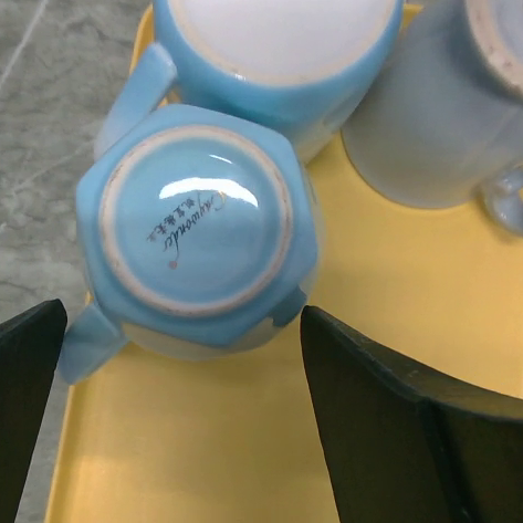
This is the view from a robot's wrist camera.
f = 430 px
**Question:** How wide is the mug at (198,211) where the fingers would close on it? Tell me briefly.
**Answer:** Something like 6.0 centimeters.

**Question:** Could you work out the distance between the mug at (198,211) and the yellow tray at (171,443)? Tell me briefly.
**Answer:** About 14.4 centimeters.

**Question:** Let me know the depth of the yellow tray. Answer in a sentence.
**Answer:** That's 21.0 centimeters.

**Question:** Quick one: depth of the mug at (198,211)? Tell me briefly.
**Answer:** Roughly 10.7 centimeters from the viewpoint.

